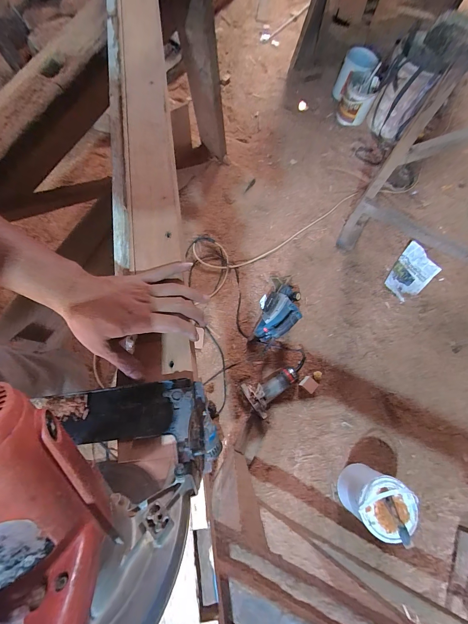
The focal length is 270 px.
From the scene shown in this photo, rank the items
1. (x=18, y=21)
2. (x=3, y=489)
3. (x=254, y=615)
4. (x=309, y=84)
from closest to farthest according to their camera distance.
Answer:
(x=3, y=489), (x=254, y=615), (x=18, y=21), (x=309, y=84)

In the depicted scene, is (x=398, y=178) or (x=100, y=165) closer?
(x=100, y=165)

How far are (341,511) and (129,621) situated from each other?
1.043m

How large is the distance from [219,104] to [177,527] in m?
1.228

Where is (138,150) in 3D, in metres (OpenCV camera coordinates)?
(-0.158, -0.266, 0.443)

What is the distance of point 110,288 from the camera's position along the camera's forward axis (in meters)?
0.337

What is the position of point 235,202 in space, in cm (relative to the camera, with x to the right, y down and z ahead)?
(0.7, -53.5, 132.3)

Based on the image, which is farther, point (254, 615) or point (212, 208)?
point (212, 208)

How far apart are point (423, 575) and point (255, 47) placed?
2493 millimetres

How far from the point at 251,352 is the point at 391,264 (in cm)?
76.1

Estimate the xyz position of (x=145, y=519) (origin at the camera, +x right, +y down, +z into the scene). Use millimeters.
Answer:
(-83, 195, 253)

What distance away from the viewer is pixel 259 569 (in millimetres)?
360

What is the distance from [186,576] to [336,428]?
3.056 feet

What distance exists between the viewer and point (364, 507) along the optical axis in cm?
83.9

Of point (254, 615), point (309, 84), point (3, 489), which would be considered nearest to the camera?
point (3, 489)

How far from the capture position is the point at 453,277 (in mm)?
1203

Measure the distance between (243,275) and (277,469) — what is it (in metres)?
0.824

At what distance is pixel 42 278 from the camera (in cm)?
30.1

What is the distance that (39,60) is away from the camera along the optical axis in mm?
581

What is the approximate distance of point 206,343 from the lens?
117.9 centimetres

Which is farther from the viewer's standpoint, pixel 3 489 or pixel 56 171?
pixel 56 171

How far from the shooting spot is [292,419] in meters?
1.108

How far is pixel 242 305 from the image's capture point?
122.4 centimetres
